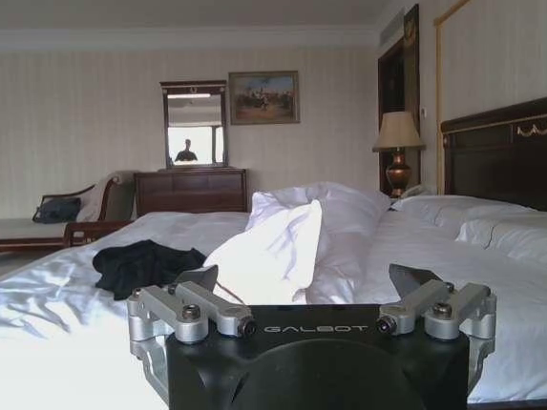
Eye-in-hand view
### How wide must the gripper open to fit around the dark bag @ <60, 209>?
About 0.25 metres, judging by the image.

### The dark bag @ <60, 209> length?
About 0.40 metres.

